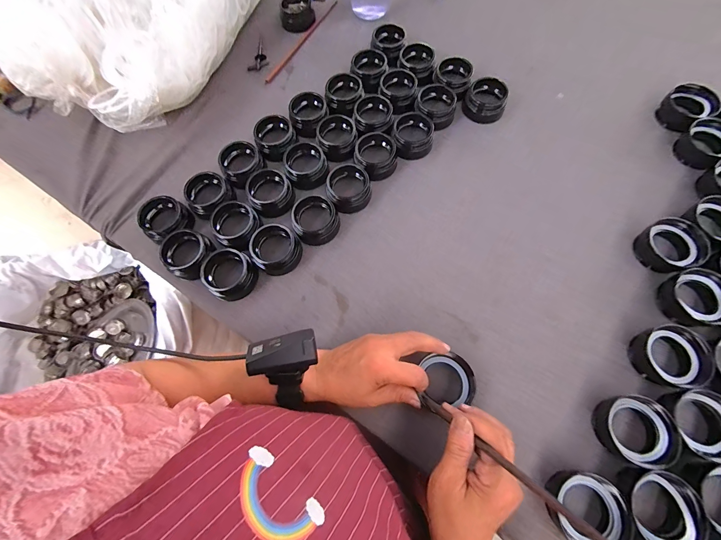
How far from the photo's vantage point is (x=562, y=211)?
17.49 inches

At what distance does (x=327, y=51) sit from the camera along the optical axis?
57.9 centimetres

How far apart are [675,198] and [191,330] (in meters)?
0.99

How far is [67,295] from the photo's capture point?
816mm

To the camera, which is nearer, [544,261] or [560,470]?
[560,470]

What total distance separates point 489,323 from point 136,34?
61.5 cm

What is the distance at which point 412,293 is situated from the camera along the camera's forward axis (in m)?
0.41

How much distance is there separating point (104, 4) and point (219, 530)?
0.56 meters

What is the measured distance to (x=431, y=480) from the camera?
27.7 centimetres

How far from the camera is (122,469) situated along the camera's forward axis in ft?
0.59

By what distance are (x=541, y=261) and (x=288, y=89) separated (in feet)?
1.68

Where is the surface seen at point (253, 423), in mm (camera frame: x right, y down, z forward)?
(-82, 118, 237)

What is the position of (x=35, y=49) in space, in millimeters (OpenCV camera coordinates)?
(-445, -303, 421)

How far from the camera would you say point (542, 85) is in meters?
0.53

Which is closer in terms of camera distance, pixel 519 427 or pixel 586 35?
pixel 519 427

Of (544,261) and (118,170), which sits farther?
(118,170)

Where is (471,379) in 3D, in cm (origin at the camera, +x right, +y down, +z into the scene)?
(12.4, 12.3, 34.3)

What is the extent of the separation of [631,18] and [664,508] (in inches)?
33.29

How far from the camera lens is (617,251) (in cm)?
42.7

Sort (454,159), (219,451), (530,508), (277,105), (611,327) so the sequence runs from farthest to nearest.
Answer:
1. (277,105)
2. (454,159)
3. (611,327)
4. (530,508)
5. (219,451)

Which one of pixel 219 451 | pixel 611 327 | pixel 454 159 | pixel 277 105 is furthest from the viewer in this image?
pixel 277 105

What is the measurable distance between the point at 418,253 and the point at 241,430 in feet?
1.00

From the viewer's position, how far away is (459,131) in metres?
0.51
